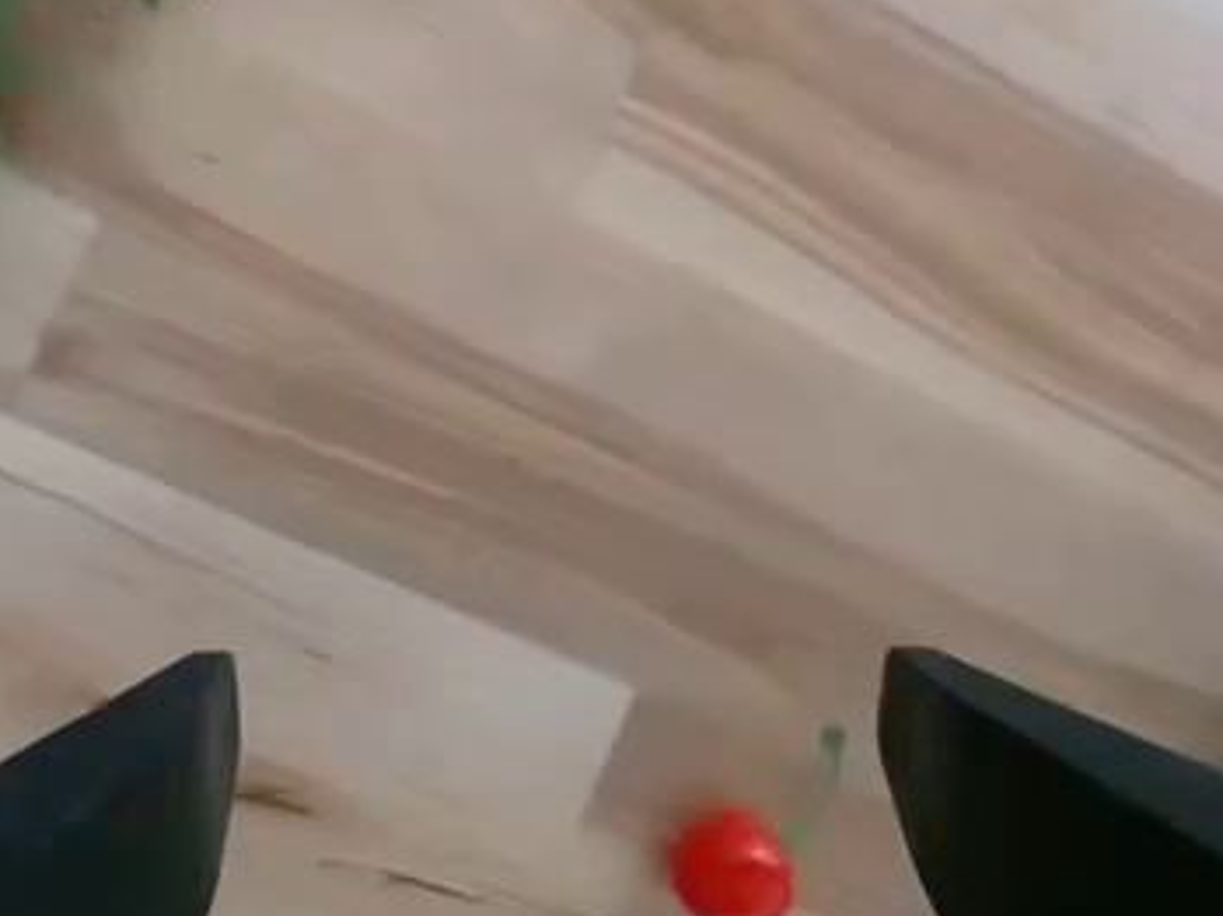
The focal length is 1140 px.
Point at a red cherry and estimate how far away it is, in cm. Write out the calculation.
Pixel: (728, 861)
Endpoints: (672, 870), (791, 870)
Size in the image = 791 - 672 = 119 px
True size ≈ 2.4 cm
Distance from the camera = focal length * true size / size in the image = 1140 * 2.4 / 119 = 23.0 cm
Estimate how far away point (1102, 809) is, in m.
0.074
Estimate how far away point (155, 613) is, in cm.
23.2
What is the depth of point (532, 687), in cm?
24.6
